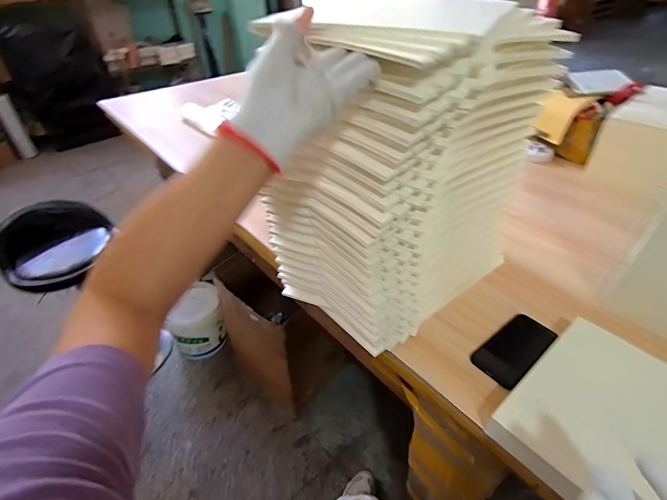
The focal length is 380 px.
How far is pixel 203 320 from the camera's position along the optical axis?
1447 mm

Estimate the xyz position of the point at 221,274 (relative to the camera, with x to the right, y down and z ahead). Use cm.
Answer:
(-37.9, 8.1, 129.5)

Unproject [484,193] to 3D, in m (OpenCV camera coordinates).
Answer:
(0.244, -0.091, 0.608)

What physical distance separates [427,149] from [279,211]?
0.905 ft

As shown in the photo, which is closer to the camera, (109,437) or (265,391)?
(109,437)

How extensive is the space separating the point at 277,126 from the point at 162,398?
1363mm

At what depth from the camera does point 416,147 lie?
0.400 meters

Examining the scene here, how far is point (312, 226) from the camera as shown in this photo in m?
0.591

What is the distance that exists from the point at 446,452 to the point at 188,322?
106.4 cm

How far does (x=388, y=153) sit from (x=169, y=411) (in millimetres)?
1313

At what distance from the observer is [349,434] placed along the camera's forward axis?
1.295 m

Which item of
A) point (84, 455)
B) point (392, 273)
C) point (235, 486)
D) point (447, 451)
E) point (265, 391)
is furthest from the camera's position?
point (265, 391)

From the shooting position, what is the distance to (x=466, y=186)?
1.828 feet

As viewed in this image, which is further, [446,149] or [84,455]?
[446,149]

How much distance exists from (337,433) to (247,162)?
1.220 meters

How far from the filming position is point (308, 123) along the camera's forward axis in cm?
32.2

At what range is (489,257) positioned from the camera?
0.739 m

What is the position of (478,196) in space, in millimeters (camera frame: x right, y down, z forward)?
(231, -85, 600)

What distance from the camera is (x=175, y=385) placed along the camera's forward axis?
143.0 centimetres

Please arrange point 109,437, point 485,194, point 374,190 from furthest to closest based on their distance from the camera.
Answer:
point 485,194
point 374,190
point 109,437

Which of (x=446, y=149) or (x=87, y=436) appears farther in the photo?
(x=446, y=149)

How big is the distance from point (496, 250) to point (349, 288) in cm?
34.6

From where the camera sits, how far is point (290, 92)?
31.5 centimetres
